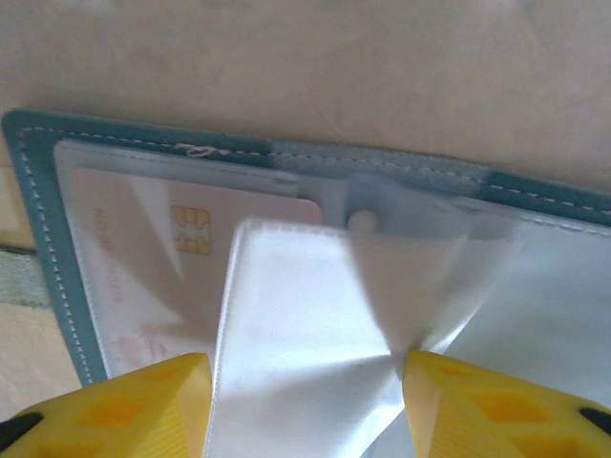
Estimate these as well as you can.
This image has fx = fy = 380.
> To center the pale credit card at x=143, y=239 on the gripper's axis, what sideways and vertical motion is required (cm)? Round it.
left 4 centimeters, up 3 centimeters
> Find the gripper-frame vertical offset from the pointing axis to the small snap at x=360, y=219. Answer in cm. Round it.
up 4 centimeters
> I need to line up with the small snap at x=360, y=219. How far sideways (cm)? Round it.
1 centimeter to the right
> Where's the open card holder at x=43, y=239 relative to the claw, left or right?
left
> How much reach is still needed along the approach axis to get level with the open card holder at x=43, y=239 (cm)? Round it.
2 centimeters
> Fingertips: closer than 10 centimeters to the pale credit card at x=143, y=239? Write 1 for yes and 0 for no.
1
